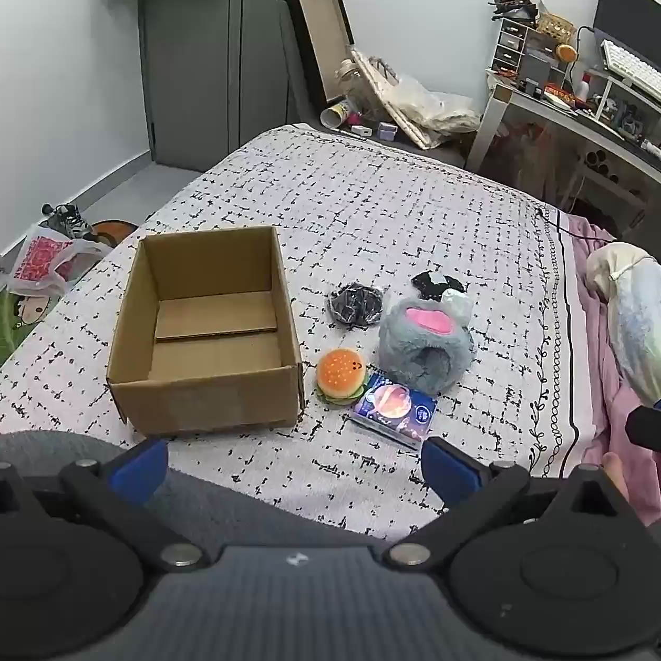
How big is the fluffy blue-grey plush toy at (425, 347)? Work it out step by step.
Real size ≈ 9.7 cm
Edge pixels: (386, 314), (460, 377)
Size in pixels = sqrt((460 - 386)^2 + (377 - 314)^2) = 97 px
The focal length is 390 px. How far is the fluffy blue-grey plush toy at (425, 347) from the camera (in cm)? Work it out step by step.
Distance = focal length * real size / size in pixels = 390 * 9.7 / 97 = 39.0 cm
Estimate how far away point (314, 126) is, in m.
0.928
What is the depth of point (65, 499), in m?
0.077
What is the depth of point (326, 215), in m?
0.592
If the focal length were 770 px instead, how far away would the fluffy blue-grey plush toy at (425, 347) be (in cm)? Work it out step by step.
Distance = focal length * real size / size in pixels = 770 * 9.7 / 97 = 77.0 cm
